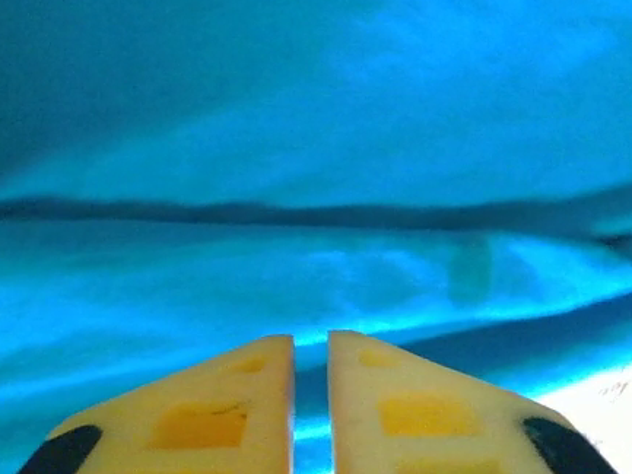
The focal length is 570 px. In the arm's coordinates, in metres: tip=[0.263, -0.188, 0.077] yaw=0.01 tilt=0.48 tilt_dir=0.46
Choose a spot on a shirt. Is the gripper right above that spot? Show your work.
Shirt: at (297, 242)
Spot straight below the gripper: (215, 243)
Error right in the image ≈ 0.021 m
Error up in the image ≈ -0.004 m
Image right, in the arm's axes = (cos(yaw), sin(yaw)) = (cos(0.01), sin(0.01)) = (1.000, 0.010)
Image up, in the arm's axes = (-sin(yaw), cos(yaw)) = (-0.010, 1.000)
Move = error right · image right + error up · image up = 0.021 · (1.000, 0.010) + (-0.004) · (-0.010, 1.000) = (0.021, -0.004) m
Goal = tip + move = (0.263, -0.188) + (0.021, -0.004) = (0.284, -0.192) m
Length of the move = √(0.021² + (-0.004)²) = 0.021 m
Lined up (within 0.02 m)? 0.021 ≥ 0.02, so no
